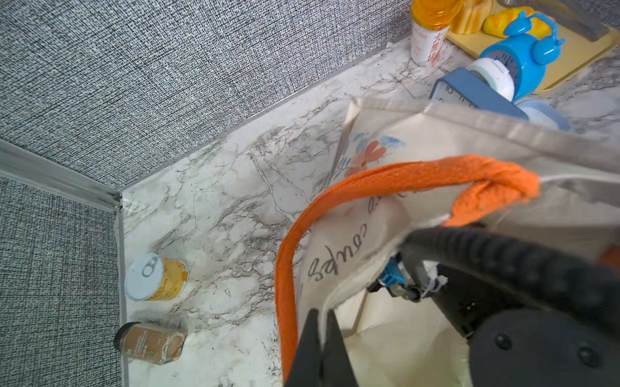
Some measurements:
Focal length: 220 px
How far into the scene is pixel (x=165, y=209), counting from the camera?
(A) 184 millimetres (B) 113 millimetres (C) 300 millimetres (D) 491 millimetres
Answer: (D) 491 millimetres
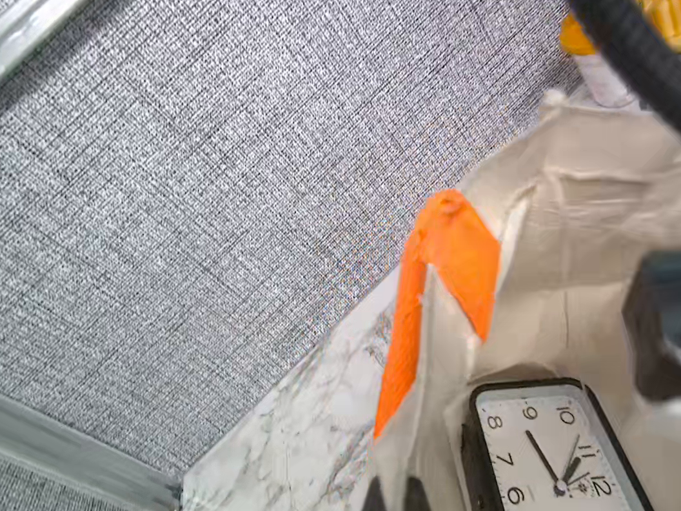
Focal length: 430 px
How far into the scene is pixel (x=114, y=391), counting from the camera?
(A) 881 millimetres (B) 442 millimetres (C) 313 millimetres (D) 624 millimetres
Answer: (D) 624 millimetres
